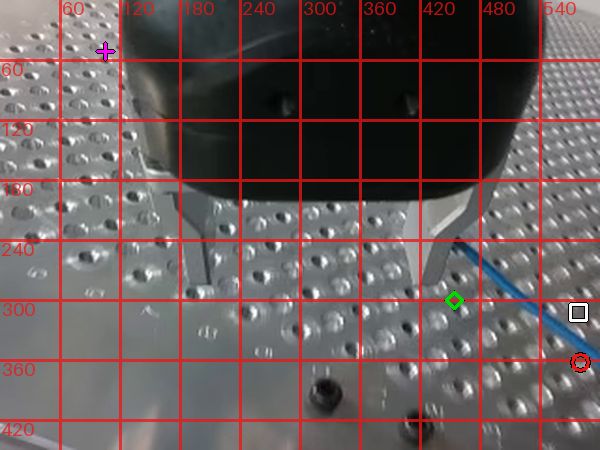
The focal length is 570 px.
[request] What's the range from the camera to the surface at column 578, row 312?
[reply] From the viewpoint of this photo, the surface at column 578, row 312 is 25.3 cm away.
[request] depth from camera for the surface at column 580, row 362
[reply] From where the picture was taken, the surface at column 580, row 362 is about 22.9 cm away.
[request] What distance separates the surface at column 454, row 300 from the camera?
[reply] Along the camera's viewing axis, the surface at column 454, row 300 is 23.6 cm out.
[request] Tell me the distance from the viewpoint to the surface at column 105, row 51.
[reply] The surface at column 105, row 51 sits 31.5 cm from the camera.
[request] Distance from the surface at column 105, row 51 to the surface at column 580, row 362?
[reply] The estimated distance from the surface at column 105, row 51 to the surface at column 580, row 362 is 27.8 cm.
